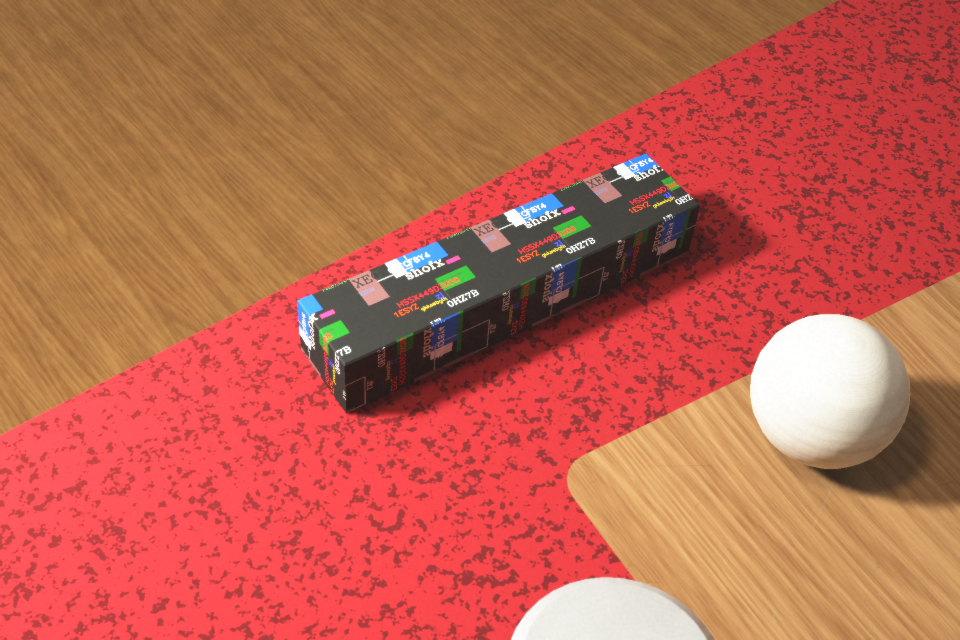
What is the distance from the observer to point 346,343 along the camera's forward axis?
0.56 meters

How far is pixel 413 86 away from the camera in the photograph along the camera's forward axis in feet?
7.09

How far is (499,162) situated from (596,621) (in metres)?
1.70

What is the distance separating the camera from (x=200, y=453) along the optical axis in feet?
1.84

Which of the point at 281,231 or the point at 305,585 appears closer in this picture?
the point at 305,585

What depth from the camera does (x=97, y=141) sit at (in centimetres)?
203.1

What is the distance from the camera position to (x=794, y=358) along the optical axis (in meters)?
0.54

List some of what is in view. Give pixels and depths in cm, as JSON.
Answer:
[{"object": "box", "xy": [493, 280], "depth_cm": 58.7}]

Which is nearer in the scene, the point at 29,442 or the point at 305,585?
the point at 305,585

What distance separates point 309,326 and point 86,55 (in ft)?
5.76

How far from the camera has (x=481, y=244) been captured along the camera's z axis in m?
0.60

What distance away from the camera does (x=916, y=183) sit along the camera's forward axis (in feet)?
2.29

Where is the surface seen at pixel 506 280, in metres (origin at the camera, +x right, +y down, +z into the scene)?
(0.012, -0.018, 0.587)

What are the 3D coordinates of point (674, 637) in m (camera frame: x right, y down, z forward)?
(0.058, 0.094, 0.382)

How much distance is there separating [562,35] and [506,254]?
5.727 ft

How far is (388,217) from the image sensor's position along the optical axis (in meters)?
1.96

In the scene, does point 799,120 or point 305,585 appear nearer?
point 305,585

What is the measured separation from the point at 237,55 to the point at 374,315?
67.64 inches
